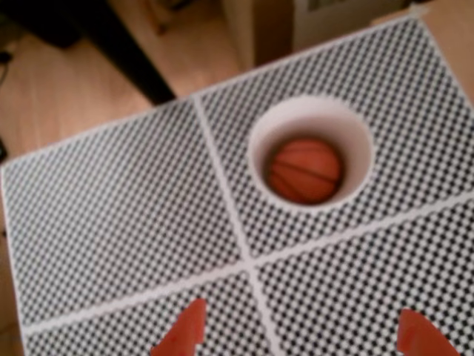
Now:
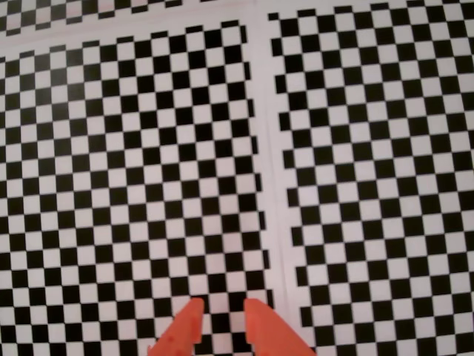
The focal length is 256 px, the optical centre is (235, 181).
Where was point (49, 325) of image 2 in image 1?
out of view
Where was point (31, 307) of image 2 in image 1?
out of view
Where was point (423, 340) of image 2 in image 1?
out of view
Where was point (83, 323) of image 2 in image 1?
out of view
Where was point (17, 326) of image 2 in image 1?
out of view
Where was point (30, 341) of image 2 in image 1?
out of view
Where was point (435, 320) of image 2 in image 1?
out of view
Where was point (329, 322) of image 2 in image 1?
out of view
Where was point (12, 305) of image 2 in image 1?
out of view
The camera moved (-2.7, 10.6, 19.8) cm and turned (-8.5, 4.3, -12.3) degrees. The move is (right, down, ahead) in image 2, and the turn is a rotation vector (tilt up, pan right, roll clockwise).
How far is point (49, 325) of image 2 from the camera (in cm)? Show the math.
Same point in image 1: out of view, so can't triangulate
Depth by eye ≈ 10.1 cm
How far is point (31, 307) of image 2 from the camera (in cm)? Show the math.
Same point in image 1: out of view, so can't triangulate
Depth by eye ≈ 10.2 cm
